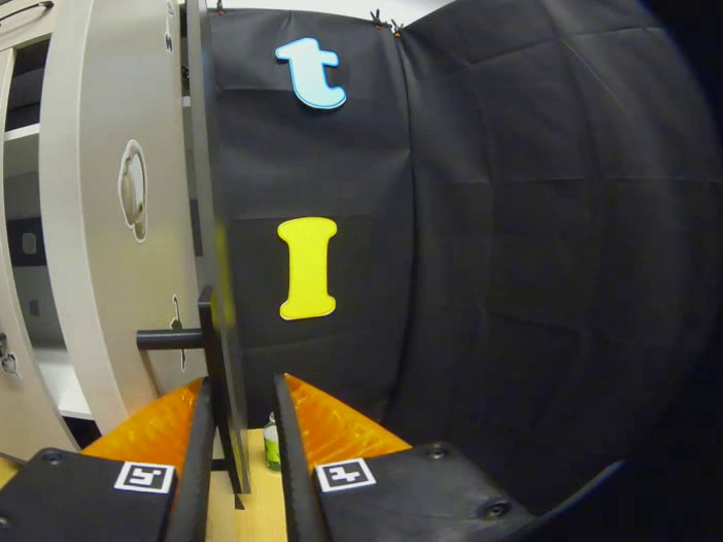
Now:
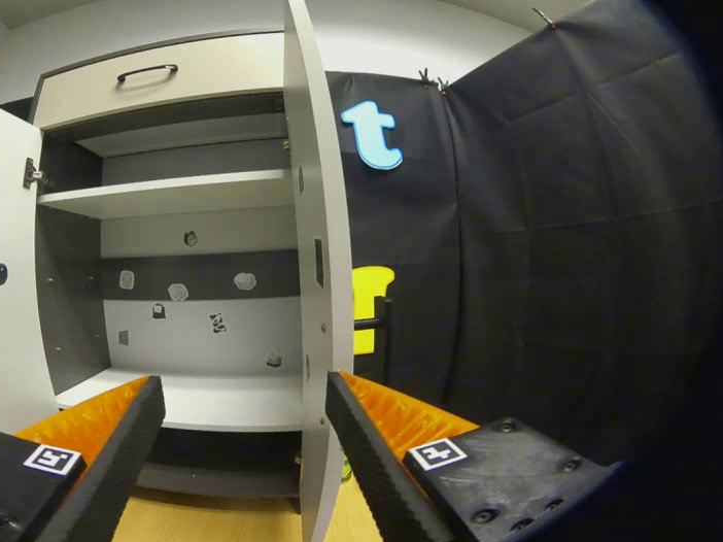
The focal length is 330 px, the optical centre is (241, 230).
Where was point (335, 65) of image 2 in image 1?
[273, 3]
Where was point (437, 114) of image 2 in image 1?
[389, 56]
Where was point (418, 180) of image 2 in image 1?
[365, 123]
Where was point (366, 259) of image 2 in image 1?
[301, 208]
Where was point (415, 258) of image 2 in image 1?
[361, 209]
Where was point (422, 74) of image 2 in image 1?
[374, 15]
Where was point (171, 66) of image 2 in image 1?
[46, 3]
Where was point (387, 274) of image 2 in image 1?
[329, 227]
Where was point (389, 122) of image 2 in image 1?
[332, 59]
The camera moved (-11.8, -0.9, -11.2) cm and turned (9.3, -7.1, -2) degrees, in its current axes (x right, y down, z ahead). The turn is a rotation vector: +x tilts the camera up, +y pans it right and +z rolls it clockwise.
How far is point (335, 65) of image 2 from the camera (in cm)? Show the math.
In image 1: (273, 3)
Lens distortion: too large to triangulate
Depth ~ 123.5 cm
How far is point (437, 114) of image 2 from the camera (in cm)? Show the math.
In image 1: (389, 56)
Lens distortion: too large to triangulate
Depth ~ 116.0 cm
